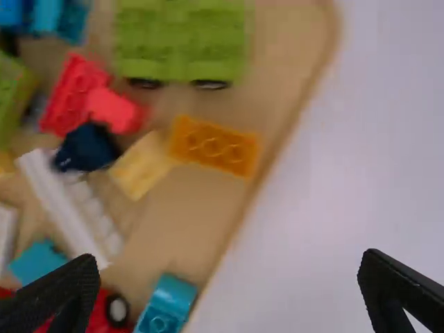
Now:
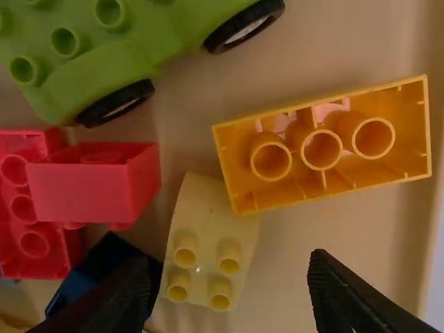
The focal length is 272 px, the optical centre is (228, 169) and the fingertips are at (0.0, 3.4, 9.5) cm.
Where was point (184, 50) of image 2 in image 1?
[182, 80]
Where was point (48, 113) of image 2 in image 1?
[118, 71]
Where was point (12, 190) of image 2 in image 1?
[71, 89]
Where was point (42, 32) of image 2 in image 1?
[137, 41]
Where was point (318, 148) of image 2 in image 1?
[211, 145]
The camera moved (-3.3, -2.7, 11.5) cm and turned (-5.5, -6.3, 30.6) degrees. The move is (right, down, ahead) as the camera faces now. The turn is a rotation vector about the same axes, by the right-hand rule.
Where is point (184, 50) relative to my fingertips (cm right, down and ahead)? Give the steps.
In image 1: (182, 80)
Lens distortion: small
With the camera's turn undone = (182, 80) rotated by (5.5, 6.3, -30.6) degrees = (164, 83)
Disparity in y = 83 - 50 = 33 px
Pixels from centre = 83 - 169 = -86 px
Depth = (focal length * move down - pixels from centre * move ahead) / disparity = (272 * (-2.7) - (-86) * 11.5) / 33 = (-734.4 - (-989)) / 33 = 254.6 / 33 = 7.7 cm
Right of the camera = (x - centre x) * depth / focal length = (184 - 228) * 7.7 / 272 = -1.2 cm
Down from the camera = (y - centre y) * depth / focal length = (50 - 169) * 7.7 / 272 = -3.4 cm
Offset = (right, down, depth) - fingertips = (-1.2, -3.4, 7.7) - (0.0, 3.4, 9.5) = (-1.2, -6.8, -1.8) cm
Would the fingertips close on that exact spot? no
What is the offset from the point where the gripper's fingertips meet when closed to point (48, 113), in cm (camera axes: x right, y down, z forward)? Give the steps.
In image 1: (118, 71)
Lens distortion: small
With the camera's turn undone = (118, 71) rotated by (5.5, 6.3, -30.6) degrees = (108, 109)
Disparity in x = 108 - 48 = 60 px
Pixels from centre = 108 - 228 = -120 px
Depth = (focal length * move right - pixels from centre * move ahead) / disparity = (272 * (-3.3) - (-120) * 11.5) / 60 = (-897.6 - (-1380)) / 60 = 482.4 / 60 = 8.0 cm
Right of the camera = (x - centre x) * depth / focal length = (48 - 228) * 8.0 / 272 = -5.3 cm
Down from the camera = (y - centre y) * depth / focal length = (113 - 169) * 8.0 / 272 = -1.6 cm
Offset = (right, down, depth) - fingertips = (-5.3, -1.6, 8.0) - (0.0, 3.4, 9.5) = (-5.3, -5.0, -1.5) cm
Would the fingertips close on that exact spot? no
